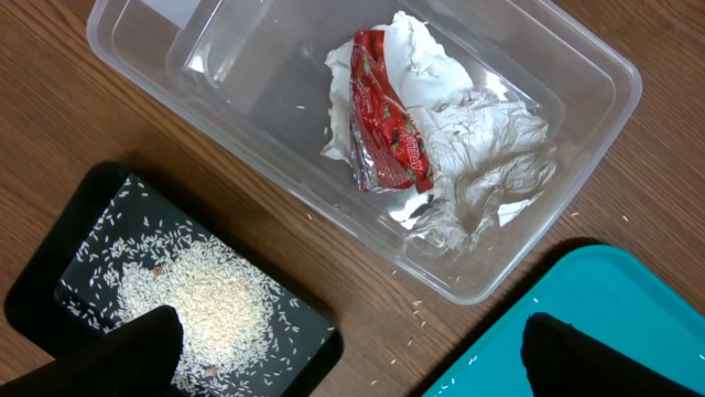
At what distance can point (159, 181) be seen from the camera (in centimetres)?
34.2

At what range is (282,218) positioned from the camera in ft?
1.120

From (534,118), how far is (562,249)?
0.135 meters

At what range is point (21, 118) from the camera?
34.0 centimetres

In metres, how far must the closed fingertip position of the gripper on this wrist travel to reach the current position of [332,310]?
0.266

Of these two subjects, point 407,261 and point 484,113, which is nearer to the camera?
point 407,261

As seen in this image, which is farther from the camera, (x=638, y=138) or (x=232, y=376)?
(x=232, y=376)

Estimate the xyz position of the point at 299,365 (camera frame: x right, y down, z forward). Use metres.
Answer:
(-0.054, 0.165, 0.354)

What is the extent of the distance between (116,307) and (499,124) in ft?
1.311

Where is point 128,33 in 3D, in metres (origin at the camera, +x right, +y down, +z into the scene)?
(-0.159, -0.117, 0.251)

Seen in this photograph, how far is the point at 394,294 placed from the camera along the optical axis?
346mm

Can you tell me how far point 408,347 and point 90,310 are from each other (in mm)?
318

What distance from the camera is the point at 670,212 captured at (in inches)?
12.86

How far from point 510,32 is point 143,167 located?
1.143 ft

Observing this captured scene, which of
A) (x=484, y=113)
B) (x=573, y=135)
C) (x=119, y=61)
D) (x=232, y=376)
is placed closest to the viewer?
(x=119, y=61)

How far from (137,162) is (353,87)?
0.740ft

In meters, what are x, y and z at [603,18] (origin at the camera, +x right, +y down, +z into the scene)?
(0.218, -0.158, 0.310)

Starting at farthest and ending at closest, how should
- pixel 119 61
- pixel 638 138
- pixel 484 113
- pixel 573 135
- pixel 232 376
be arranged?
pixel 232 376 → pixel 638 138 → pixel 484 113 → pixel 573 135 → pixel 119 61

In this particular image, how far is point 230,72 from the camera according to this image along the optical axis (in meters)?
0.324

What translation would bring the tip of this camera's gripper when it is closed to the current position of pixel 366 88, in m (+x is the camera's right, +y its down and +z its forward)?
(0.010, -0.115, 0.167)

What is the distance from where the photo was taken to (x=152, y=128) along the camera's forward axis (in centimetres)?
33.6

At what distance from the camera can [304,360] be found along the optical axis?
0.353 meters

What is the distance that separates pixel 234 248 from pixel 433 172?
0.197 m

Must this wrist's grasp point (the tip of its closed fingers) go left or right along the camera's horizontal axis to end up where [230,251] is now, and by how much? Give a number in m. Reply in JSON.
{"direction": "left", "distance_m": 0.116}

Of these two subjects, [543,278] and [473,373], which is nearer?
[543,278]

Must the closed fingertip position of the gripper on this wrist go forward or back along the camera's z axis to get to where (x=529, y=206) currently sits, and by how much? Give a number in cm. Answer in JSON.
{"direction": "forward", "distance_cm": 14.8}

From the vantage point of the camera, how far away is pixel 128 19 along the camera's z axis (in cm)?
24.4
